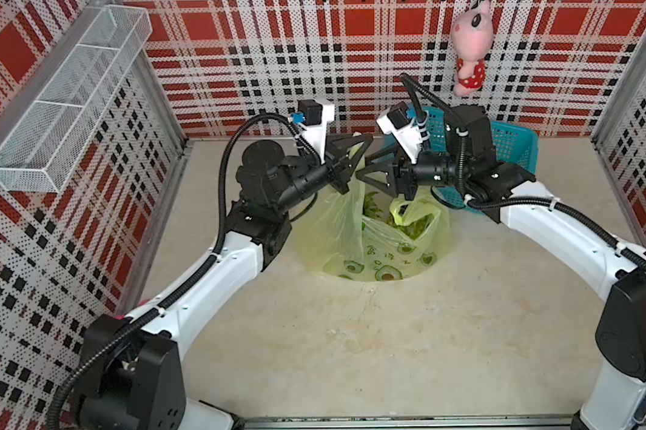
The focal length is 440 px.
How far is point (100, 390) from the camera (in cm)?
44.8
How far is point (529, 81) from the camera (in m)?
1.155
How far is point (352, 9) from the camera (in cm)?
98.8
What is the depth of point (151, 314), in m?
0.463
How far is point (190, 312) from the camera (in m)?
0.477
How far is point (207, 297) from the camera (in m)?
0.502
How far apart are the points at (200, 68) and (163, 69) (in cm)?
9.0
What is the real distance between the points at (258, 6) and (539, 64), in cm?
68.6
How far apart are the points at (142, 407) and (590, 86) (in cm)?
117.2
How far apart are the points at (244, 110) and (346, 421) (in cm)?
81.3
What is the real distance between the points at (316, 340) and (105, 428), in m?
0.493
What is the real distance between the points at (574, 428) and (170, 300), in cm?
61.6
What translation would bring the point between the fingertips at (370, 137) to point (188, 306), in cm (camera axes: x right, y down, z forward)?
-19.6, 20.9, -25.4
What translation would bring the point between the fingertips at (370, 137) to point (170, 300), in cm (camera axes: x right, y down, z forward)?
-21.6, 20.3, -25.3
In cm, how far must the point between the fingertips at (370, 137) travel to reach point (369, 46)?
41.7
